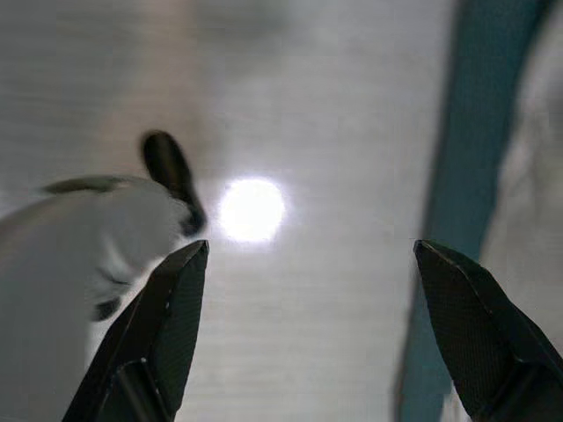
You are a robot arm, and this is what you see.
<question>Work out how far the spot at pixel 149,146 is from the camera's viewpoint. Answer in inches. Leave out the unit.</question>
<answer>22</answer>
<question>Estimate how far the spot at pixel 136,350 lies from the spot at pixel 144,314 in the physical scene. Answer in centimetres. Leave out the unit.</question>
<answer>1</answer>
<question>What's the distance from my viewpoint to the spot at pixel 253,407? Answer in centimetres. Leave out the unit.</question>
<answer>78</answer>
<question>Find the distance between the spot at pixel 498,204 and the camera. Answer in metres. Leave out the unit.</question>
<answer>0.44</answer>
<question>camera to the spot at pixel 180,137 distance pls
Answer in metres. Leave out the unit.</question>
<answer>0.58</answer>
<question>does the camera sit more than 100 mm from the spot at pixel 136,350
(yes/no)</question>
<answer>No.</answer>
